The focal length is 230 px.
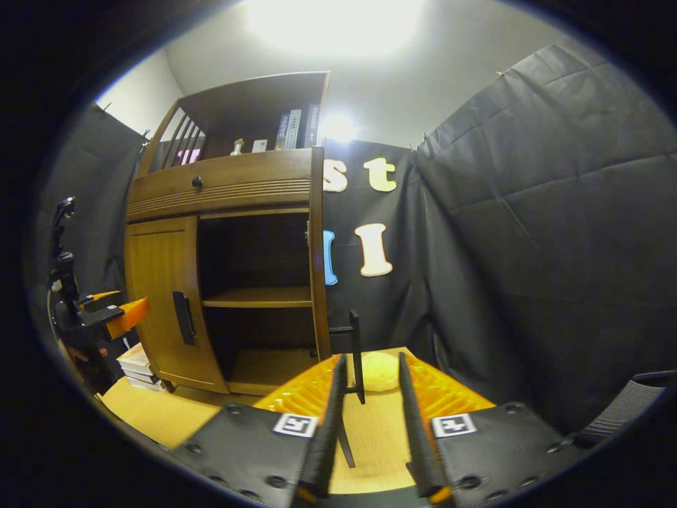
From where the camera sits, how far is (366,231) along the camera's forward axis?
1.280 meters

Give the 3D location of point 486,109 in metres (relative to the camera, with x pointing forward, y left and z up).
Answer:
(0.591, -0.554, 0.671)

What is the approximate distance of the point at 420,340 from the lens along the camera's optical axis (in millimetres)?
1173

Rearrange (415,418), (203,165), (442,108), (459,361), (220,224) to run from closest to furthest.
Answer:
(415,418) → (203,165) → (220,224) → (459,361) → (442,108)

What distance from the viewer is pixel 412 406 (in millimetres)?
71

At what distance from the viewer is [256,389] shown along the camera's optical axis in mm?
492

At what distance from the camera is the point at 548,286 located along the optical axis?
0.426 meters

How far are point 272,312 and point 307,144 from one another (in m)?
0.679

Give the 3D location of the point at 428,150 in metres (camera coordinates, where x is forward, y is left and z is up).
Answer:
(1.168, -0.517, 0.713)

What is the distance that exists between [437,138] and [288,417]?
139.2cm

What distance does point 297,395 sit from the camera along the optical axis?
0.089 m

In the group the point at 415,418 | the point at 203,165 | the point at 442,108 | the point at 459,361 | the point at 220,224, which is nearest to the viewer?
the point at 415,418

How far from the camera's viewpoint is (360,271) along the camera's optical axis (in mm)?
1253

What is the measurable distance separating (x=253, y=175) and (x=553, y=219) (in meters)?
0.766

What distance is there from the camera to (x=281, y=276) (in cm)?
80.9

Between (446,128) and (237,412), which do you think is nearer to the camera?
(237,412)

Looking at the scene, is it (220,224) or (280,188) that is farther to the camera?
(220,224)

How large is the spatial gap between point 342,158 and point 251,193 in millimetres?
1048

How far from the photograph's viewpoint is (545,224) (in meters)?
0.432

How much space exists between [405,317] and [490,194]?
919mm

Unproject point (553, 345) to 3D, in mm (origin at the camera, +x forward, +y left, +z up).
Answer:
(385, -604, -304)

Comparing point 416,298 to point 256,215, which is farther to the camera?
point 416,298

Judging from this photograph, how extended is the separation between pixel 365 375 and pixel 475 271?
2.108 ft
